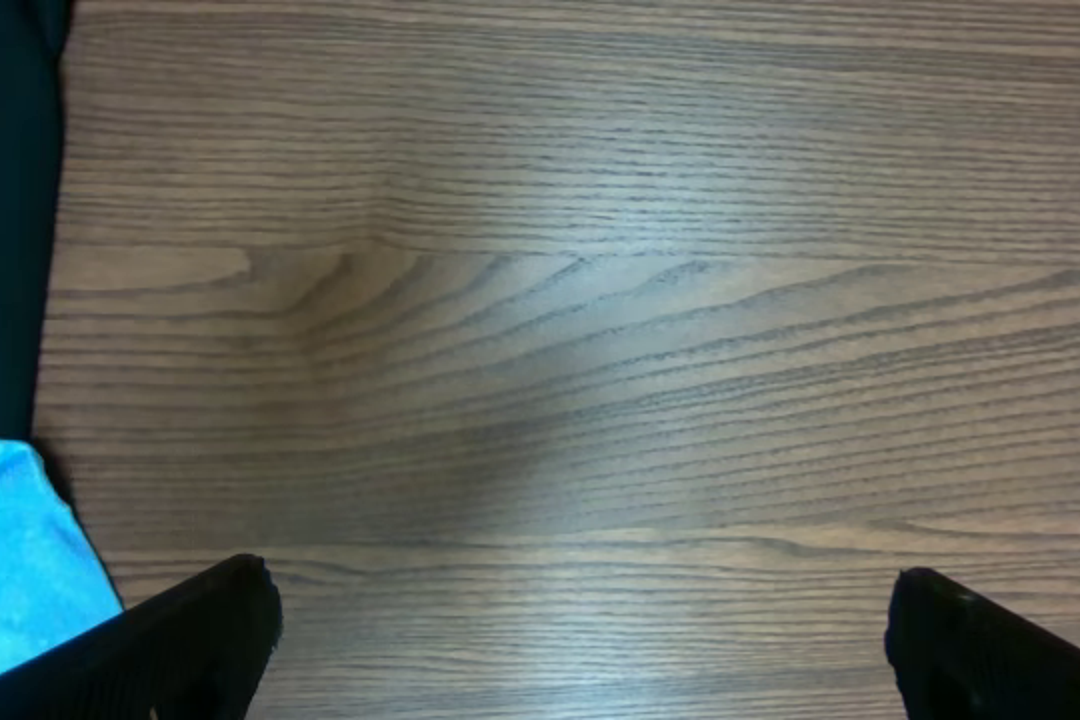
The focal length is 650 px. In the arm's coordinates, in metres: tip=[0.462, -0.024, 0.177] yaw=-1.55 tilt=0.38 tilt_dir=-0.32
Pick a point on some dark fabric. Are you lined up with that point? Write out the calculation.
Dark fabric: at (3, 33)
Where the gripper would land: (523, 397)
Gap right in the picture ≈ -0.178 m
Gap up in the picture ≈ 0.129 m
Picture right, in the arm's axes = (cos(yaw), sin(yaw)) = (cos(-1.55), sin(-1.55)) = (0.021, -1.000)
Picture up, in the arm's axes = (-sin(yaw), cos(yaw)) = (1.000, 0.021)
Move = gap right × picture right + gap up × picture up = -0.178 × (0.021, -1.000) + 0.129 × (1.000, 0.021) = (0.125, 0.181) m
Goal = tip + move = (0.462, -0.024) + (0.125, 0.181) = (0.587, 0.157) m
Length of the move = √(0.125² + 0.181²) = 0.220 m
Lined up (within 0.02 m)? 0.220 ≥ 0.02, so no
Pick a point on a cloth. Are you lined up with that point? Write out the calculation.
Cloth: at (29, 593)
Where the gripper would land: (523, 397)
Gap right in the picture ≈ -0.193 m
Gap up in the picture ≈ -0.076 m
Picture right, in the arm's axes = (cos(yaw), sin(yaw)) = (cos(-1.55), sin(-1.55)) = (0.021, -1.000)
Picture up, in the arm's axes = (-sin(yaw), cos(yaw)) = (1.000, 0.021)
Move = gap right × picture right + gap up × picture up = -0.193 × (0.021, -1.000) + (-0.076) × (1.000, 0.021) = (-0.080, 0.191) m
Goal = tip + move = (0.462, -0.024) + (-0.080, 0.191) = (0.382, 0.167) m
Length of the move = √((-0.080)² + 0.191²) = 0.207 m
Lined up (within 0.02 m)? 0.207 ≥ 0.02, so no
